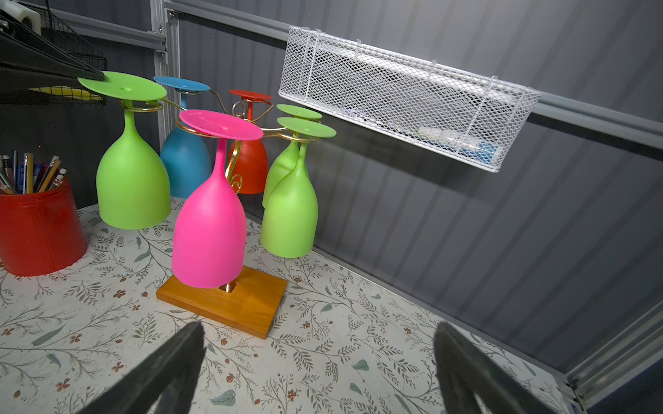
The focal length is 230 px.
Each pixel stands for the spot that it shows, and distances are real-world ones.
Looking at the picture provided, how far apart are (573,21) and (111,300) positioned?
853 millimetres

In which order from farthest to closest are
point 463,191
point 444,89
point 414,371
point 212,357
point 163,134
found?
point 163,134, point 463,191, point 414,371, point 444,89, point 212,357

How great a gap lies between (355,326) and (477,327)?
13.14 inches

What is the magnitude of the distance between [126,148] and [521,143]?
623 millimetres

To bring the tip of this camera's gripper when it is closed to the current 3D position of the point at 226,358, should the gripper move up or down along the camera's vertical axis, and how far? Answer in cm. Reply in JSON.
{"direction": "down", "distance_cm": 18.6}

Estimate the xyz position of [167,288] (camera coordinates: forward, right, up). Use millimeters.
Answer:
(426, -277, -150)

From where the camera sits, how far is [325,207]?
2.084 ft

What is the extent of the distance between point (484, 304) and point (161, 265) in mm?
732

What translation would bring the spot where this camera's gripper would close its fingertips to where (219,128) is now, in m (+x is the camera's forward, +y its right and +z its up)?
(0.119, -0.090, 0.114)

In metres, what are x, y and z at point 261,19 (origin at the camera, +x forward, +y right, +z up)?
(0.507, -0.125, 0.373)

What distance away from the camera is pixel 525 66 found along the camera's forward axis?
0.384 m

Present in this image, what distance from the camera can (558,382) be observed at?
1.640 ft

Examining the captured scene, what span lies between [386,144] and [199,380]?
0.520 meters

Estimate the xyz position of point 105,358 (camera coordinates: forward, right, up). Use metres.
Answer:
(0.336, -0.309, -0.214)

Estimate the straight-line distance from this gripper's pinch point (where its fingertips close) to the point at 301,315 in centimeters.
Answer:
41.2

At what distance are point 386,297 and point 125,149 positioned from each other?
561mm

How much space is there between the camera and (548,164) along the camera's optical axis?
0.417 metres

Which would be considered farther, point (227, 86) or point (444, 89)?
point (227, 86)

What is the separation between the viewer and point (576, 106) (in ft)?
1.180

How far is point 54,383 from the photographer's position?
0.303 metres

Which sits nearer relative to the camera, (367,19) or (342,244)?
(367,19)

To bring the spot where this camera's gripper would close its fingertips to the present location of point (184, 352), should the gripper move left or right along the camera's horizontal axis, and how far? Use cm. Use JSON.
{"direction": "left", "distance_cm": 4.4}

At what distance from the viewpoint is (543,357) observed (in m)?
0.536

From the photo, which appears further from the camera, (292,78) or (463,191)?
(463,191)

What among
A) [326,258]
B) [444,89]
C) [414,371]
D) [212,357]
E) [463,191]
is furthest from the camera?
[326,258]

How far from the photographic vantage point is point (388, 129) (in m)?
0.394

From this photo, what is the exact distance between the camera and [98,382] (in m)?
0.314
